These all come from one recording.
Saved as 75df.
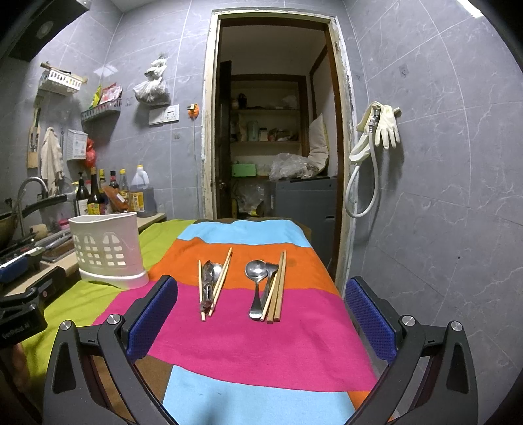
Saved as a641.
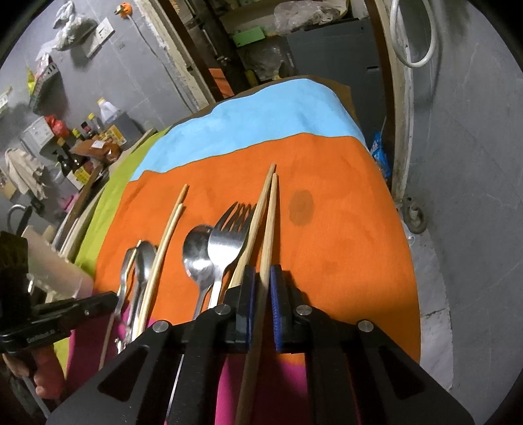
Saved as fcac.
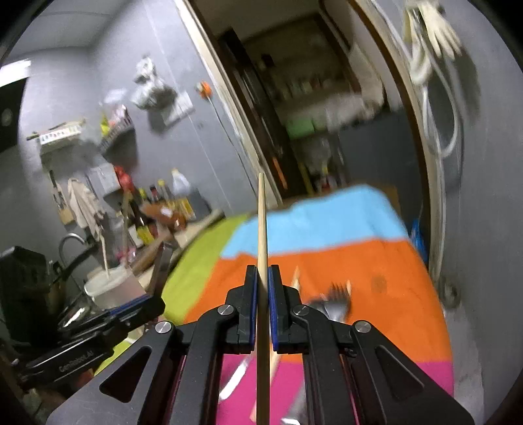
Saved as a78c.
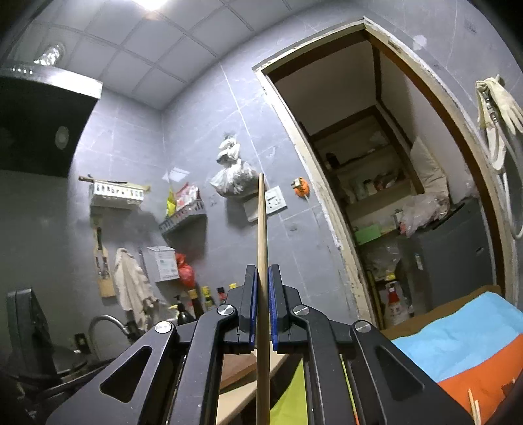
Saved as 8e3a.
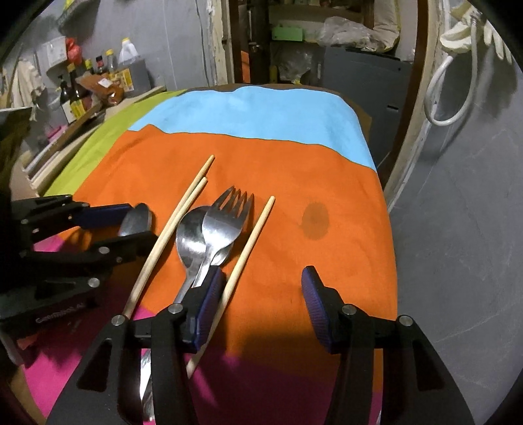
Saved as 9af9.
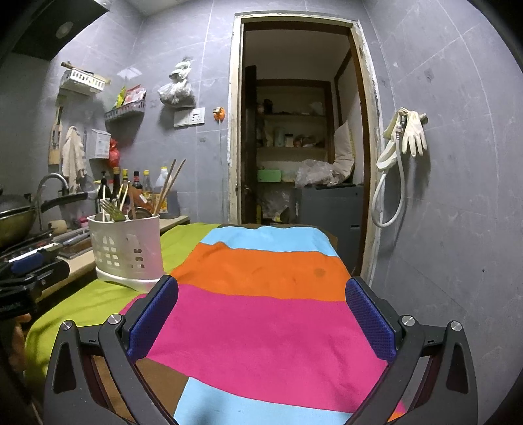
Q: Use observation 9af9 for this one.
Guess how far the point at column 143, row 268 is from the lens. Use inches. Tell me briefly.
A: It's about 12 inches away.
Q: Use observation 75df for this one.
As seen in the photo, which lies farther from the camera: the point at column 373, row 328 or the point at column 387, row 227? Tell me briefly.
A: The more distant is the point at column 387, row 227.
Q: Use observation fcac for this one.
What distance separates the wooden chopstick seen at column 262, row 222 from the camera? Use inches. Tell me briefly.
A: 6 inches from the camera.
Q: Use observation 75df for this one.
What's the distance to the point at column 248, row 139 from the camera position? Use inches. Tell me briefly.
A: Around 83 inches.
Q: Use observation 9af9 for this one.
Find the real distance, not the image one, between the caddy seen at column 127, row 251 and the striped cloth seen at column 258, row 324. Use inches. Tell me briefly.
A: Just about 9 inches.
